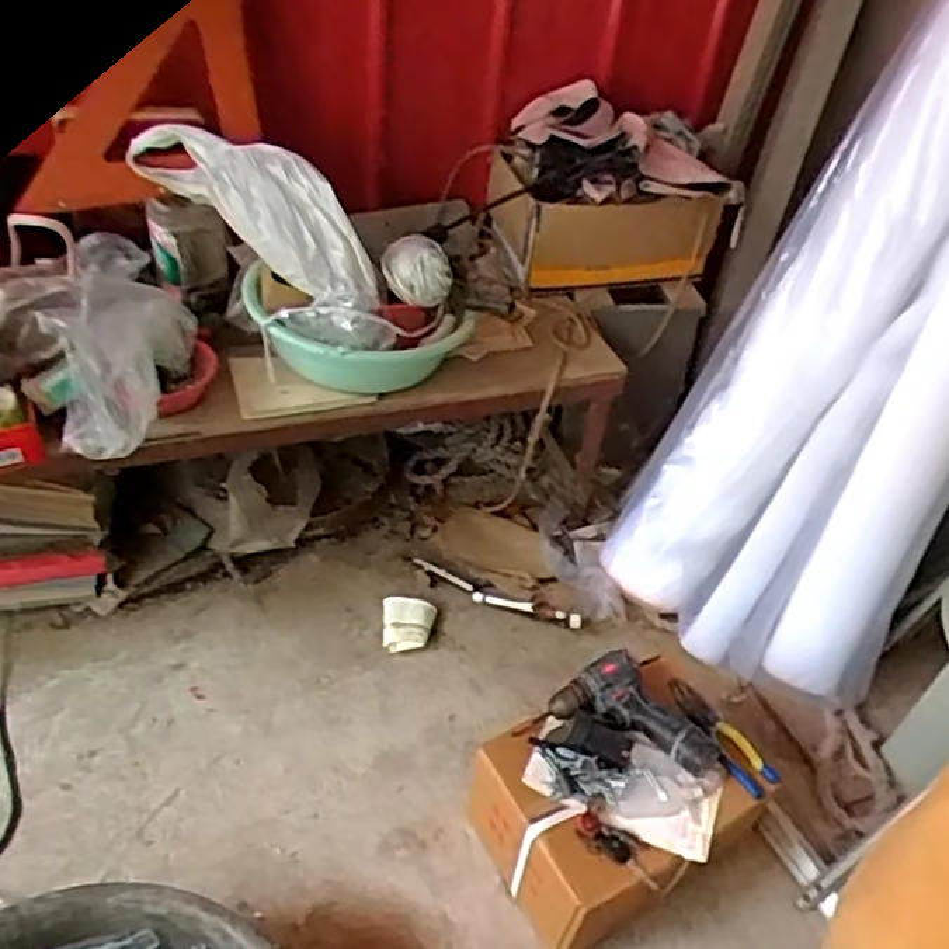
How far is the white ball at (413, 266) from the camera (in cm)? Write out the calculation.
Opposite edges: (418, 234), (418, 307)
True span: about 11.4 cm
Apparent span = 307 - 234 = 73 px
Focal length: about 850 px
Distance from the camera = focal length * true span / apparent span = 850 * 11.4 / 73 = 132.7 cm
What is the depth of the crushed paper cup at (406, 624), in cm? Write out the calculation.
Opposite edges: (402, 596), (402, 654)
True span: about 10.0 cm
Apparent span = 654 - 596 = 58 px
Distance from the camera = focal length * true span / apparent span = 850 * 10.0 / 58 = 146.6 cm
